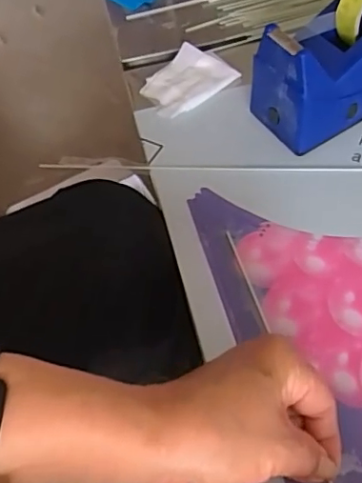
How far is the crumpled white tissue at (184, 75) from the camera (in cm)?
50.3
